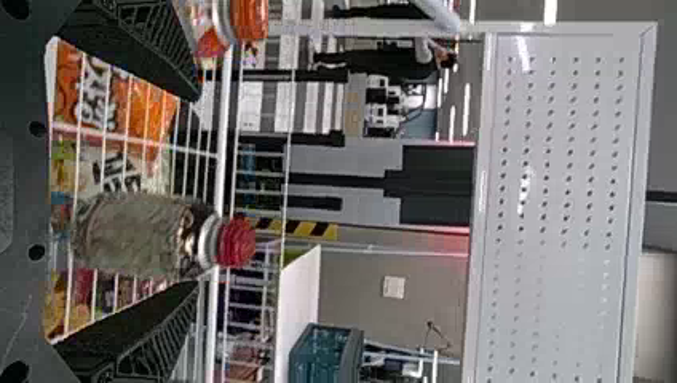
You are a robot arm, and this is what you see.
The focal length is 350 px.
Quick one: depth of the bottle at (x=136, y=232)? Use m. It's 0.246 meters away.
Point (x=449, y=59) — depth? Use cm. About 388.2 centimeters from the camera.
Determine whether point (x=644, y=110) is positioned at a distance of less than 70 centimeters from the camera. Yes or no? yes
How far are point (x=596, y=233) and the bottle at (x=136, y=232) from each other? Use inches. 18.8 inches or so.
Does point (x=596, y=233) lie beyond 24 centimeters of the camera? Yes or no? yes
